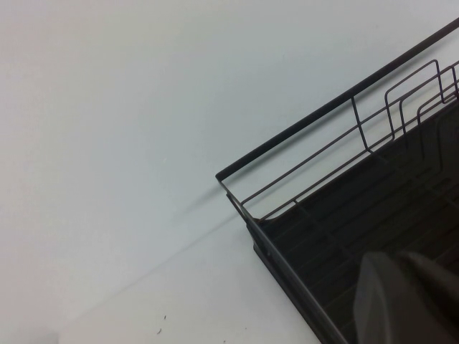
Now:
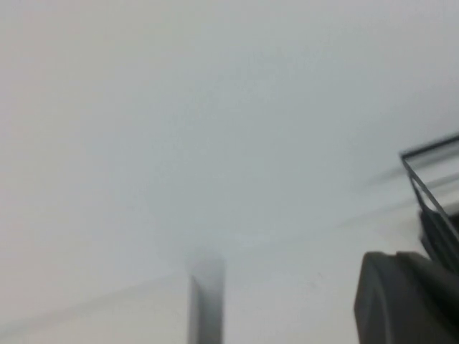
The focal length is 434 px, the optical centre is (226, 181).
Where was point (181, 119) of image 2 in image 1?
out of view
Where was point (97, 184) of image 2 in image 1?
out of view
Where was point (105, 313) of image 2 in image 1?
out of view
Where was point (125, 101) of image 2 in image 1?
out of view
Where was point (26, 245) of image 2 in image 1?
out of view
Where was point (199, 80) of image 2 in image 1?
out of view
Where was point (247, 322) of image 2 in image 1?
out of view
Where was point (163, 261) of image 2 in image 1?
out of view
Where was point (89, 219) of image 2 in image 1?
out of view
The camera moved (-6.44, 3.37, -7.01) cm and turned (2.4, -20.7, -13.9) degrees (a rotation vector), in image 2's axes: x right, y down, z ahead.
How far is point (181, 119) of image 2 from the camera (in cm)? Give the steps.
Same point in image 1: out of view, so can't triangulate
Estimated depth ≈ 65.2 cm
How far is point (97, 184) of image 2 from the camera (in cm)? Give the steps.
Same point in image 1: out of view, so can't triangulate
Estimated depth ≈ 70.3 cm
